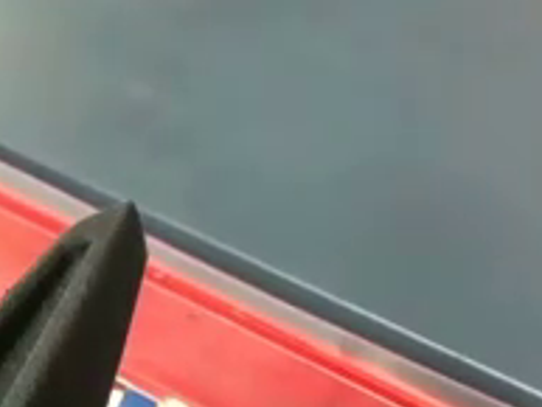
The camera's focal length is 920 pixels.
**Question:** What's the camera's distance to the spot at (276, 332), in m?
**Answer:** 0.216 meters

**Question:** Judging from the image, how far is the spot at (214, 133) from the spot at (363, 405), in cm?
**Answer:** 9.3 centimeters

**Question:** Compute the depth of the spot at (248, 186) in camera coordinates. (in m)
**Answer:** 0.251 meters

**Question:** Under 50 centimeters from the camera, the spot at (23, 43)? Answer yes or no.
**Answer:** Yes

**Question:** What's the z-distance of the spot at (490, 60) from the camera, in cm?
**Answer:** 27.6 centimeters

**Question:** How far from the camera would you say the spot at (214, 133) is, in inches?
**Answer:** 10.4 inches

